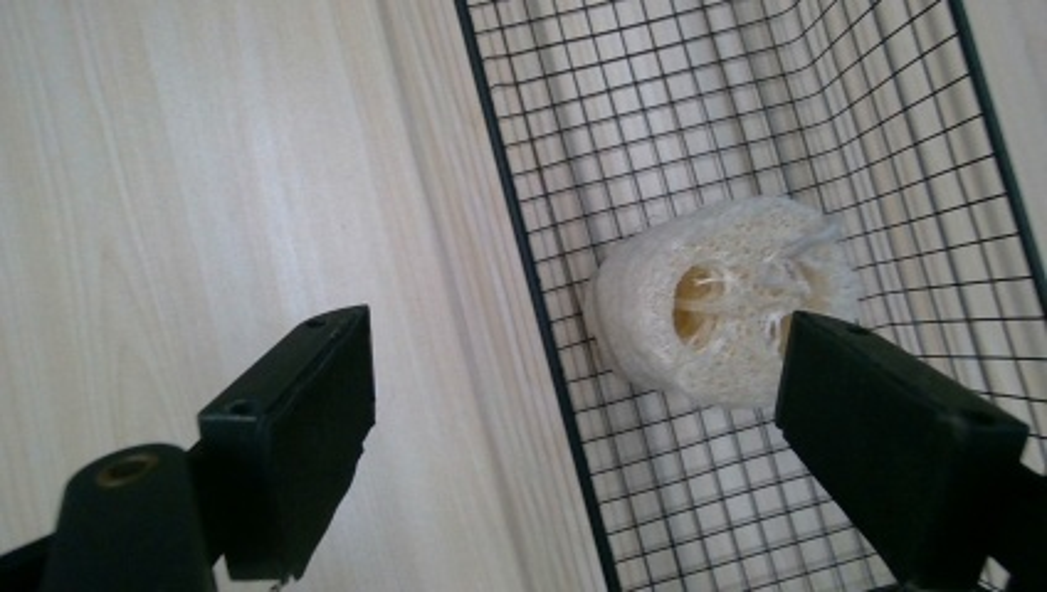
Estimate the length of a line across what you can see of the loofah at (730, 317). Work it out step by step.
Real size ≈ 5.9 cm
Opposite edges: (692, 214), (763, 406)
Size in pixels = √((763 − 692)² + (406 − 214)²) = 205 px
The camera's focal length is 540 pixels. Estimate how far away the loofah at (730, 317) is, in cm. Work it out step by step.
Distance from the camera = focal length × real size / size in pixels = 540 × 5.9 / 205 = 15.5 cm
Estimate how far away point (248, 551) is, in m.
0.066
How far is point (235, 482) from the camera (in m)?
0.063
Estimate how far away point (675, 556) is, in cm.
22.7
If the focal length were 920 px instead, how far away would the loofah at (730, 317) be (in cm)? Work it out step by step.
Distance from the camera = focal length × real size / size in pixels = 920 × 5.9 / 205 = 26.5 cm
